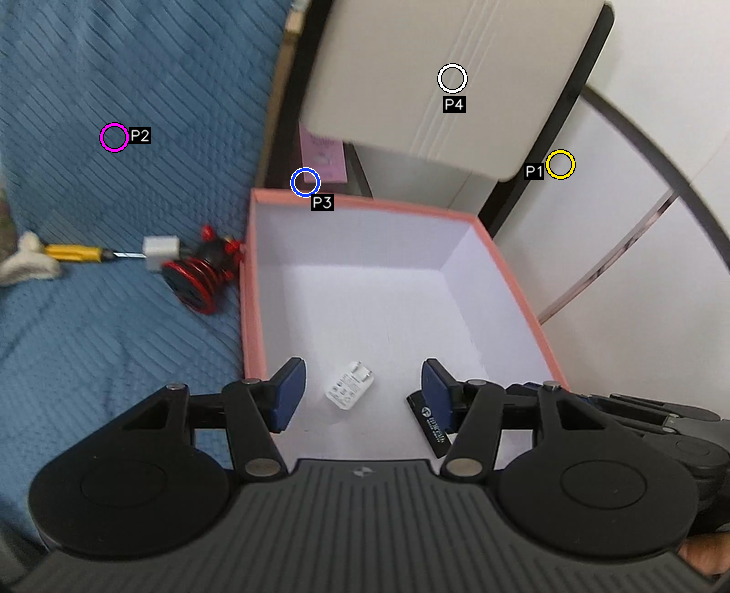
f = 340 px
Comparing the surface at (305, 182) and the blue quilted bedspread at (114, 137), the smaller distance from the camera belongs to the blue quilted bedspread at (114, 137).
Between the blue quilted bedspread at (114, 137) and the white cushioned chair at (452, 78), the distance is 0.366 metres.
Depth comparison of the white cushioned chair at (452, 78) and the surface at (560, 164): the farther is the surface at (560, 164).
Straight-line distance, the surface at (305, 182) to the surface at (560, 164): 0.776 metres.
